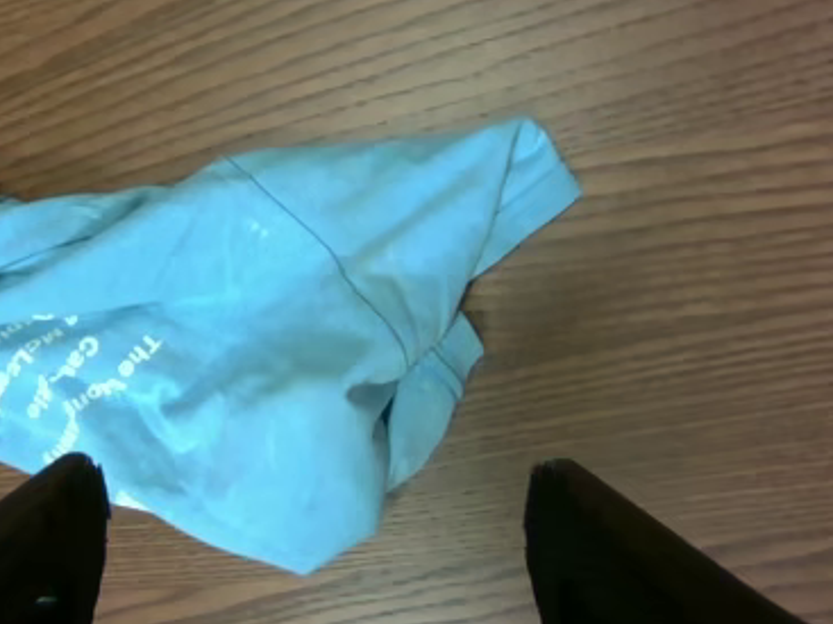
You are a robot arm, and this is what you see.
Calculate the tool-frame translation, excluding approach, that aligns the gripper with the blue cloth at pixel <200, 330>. Left: 5.0 cm and down: 10.3 cm.
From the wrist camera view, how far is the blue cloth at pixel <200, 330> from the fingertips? 23.1 cm.
